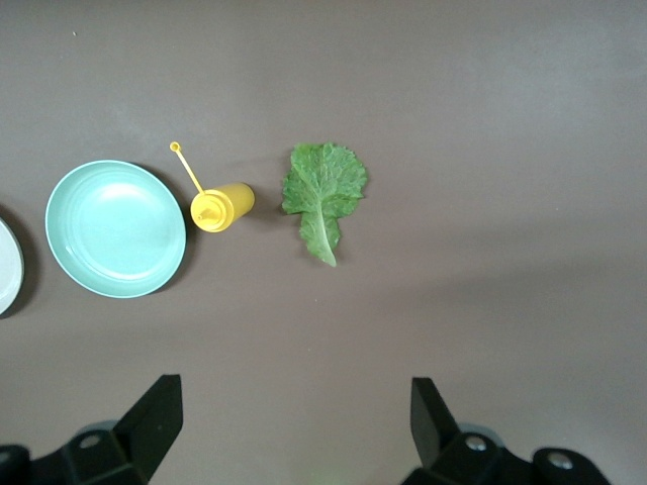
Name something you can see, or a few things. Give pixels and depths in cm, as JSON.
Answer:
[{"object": "mint-green plate", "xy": [113, 227], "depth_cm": 56.9}, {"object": "green lettuce leaf", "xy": [325, 192], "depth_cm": 54.5}, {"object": "yellow squeeze bottle", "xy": [222, 207], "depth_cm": 42.1}]

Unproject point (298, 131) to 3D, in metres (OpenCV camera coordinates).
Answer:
(-0.039, -0.158, 0.549)

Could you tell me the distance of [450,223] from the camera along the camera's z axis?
22.66 inches

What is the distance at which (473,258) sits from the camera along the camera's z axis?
0.586m

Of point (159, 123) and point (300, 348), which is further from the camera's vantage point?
point (300, 348)

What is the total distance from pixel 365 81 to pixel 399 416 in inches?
20.58

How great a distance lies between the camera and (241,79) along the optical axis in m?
0.534

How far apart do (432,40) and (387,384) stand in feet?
1.684

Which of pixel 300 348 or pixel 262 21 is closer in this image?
pixel 262 21

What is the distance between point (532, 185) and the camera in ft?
1.851

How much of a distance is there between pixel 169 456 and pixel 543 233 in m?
0.700

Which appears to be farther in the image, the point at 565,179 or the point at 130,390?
the point at 130,390

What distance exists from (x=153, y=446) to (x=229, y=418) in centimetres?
57.0

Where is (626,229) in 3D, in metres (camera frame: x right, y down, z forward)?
(0.448, -0.021, 0.578)

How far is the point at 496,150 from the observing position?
554mm

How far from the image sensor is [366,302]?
1.968 ft

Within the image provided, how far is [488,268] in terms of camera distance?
58.9cm

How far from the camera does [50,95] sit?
0.537 metres
